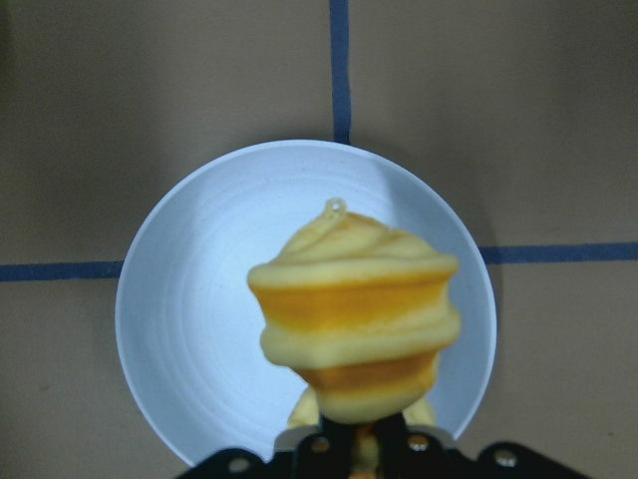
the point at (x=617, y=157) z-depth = 0.242 m
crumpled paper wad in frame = no
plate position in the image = (x=190, y=310)
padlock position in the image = no padlock in view
